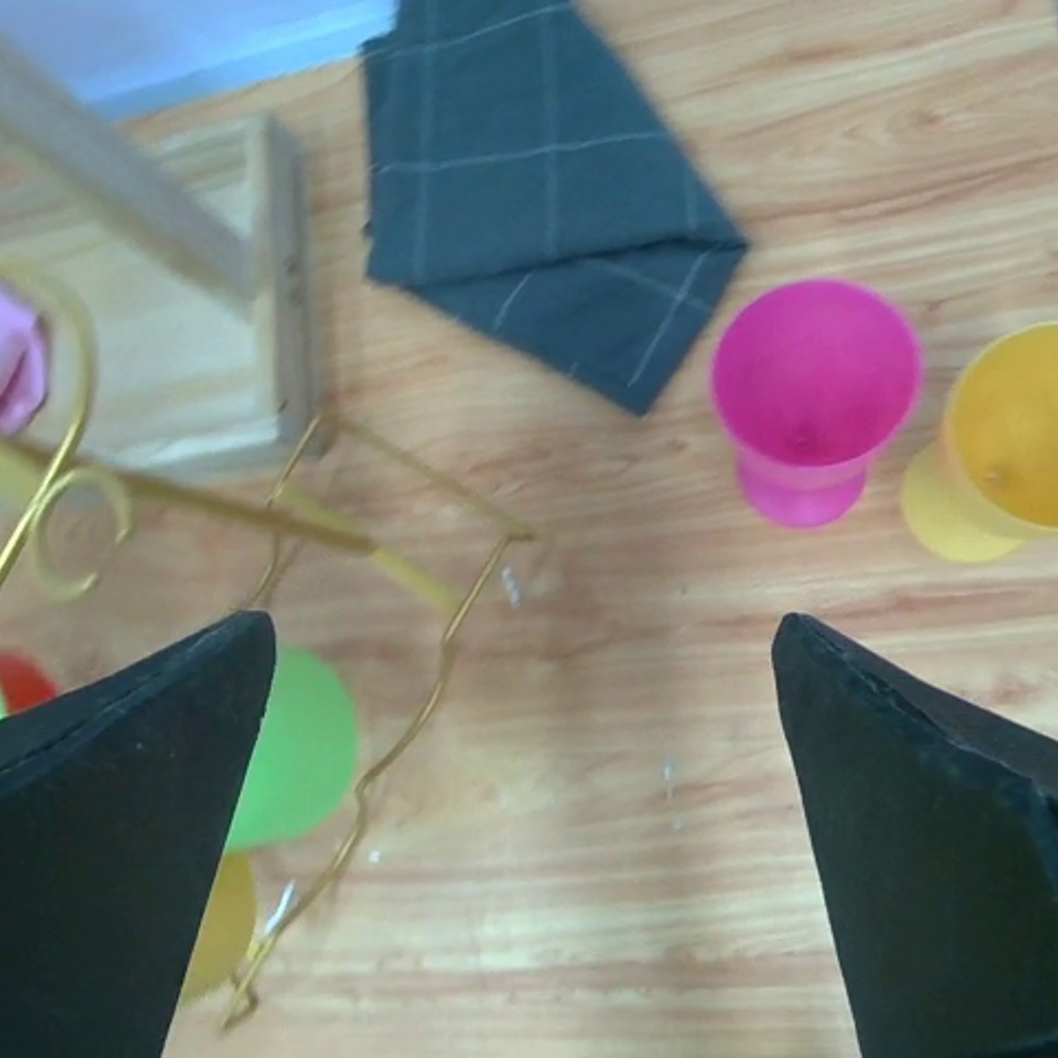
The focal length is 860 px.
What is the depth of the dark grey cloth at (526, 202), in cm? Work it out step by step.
Actual span ≈ 20.4 cm
Edge pixels: (465, 322), (608, 46)
Apparent span = √((608 - 465)² + (322 - 46)²) = 311 px
Distance from the camera = focal length · actual span / apparent span = 860 · 20.4 / 311 = 56.4 cm
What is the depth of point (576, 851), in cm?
50.2
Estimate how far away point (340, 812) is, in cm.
53.9
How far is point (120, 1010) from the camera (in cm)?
9.9
